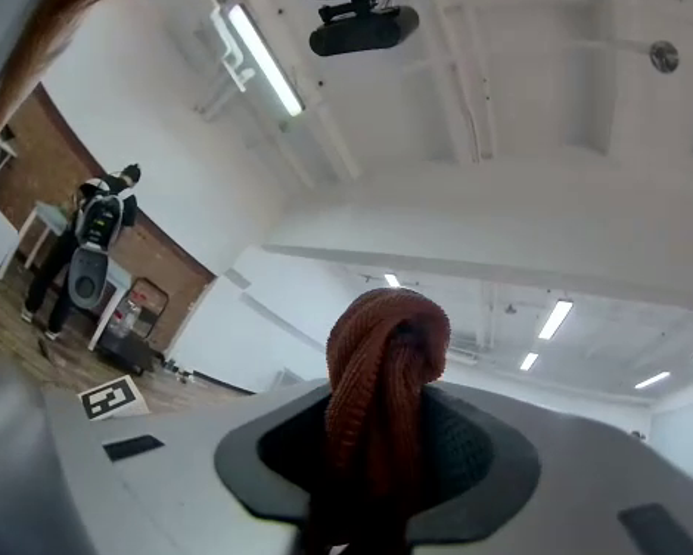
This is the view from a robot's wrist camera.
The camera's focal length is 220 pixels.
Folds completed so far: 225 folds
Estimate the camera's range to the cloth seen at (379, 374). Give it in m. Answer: Along the camera's viewing axis, the cloth seen at (379, 374) is 0.09 m out.
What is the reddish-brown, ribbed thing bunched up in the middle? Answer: It looks like a piece of knitted cloth.
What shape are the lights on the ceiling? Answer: Long and straight, like tubes
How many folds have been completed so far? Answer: 225 folds
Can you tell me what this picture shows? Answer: A tilted wide-angle view of a white-ceilinged room, with a gripper holding a reddish-brown knitted cloth up close and a person wearing a backpack-like device in the background.
